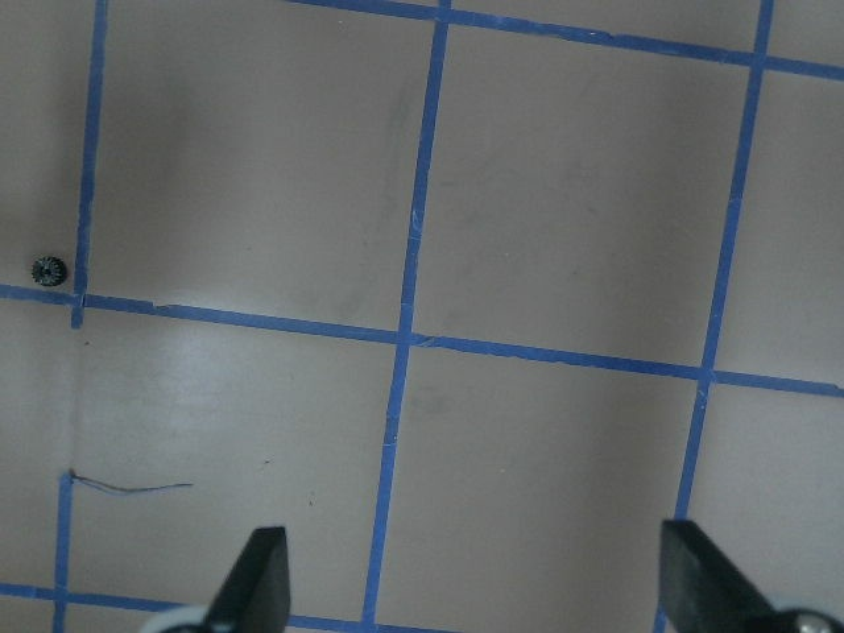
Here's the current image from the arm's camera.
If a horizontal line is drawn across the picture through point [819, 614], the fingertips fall above it.
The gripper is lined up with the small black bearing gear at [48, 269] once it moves 29.4 centimeters to the left and 5.9 centimeters up.
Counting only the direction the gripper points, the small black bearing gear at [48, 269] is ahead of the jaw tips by 30.4 centimeters.
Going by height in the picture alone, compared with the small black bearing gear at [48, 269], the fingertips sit lower.
